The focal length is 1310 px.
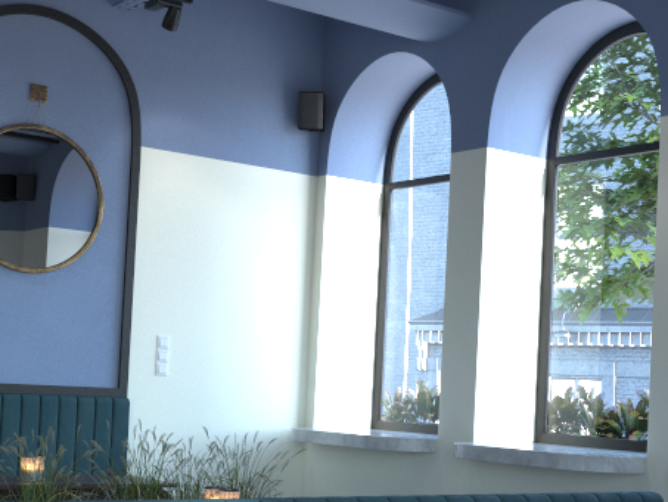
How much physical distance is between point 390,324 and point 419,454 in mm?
1391

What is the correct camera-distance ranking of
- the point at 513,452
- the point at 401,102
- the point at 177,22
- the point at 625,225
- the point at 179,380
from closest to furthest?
the point at 513,452, the point at 625,225, the point at 177,22, the point at 179,380, the point at 401,102

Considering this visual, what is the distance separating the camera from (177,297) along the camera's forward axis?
8236 mm

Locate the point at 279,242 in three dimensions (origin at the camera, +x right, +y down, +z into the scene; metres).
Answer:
(-0.35, -0.05, 8.69)

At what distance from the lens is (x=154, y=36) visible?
8256mm

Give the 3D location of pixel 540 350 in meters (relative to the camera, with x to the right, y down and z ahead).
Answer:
(1.22, 0.58, 7.62)

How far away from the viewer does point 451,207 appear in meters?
7.68

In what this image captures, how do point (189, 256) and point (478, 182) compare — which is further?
point (189, 256)

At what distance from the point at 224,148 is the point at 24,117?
1.31m

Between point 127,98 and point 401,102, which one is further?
point 401,102

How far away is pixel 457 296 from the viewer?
7547 millimetres

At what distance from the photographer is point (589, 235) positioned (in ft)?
24.3

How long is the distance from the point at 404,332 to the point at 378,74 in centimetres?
171

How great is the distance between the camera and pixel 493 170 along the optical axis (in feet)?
24.6

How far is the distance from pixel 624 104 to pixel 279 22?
2.56 m

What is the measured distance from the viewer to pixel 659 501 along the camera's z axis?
4.46 m

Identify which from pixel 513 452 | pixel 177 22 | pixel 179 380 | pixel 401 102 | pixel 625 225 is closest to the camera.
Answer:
pixel 513 452

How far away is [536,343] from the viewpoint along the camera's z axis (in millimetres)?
7623

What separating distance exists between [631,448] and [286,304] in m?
2.69

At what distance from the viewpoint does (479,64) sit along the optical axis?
7.61 m

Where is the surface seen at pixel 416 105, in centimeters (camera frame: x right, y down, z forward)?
(56, -98, 889)

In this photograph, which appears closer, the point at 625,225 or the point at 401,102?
the point at 625,225

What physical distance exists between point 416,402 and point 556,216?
1.68m
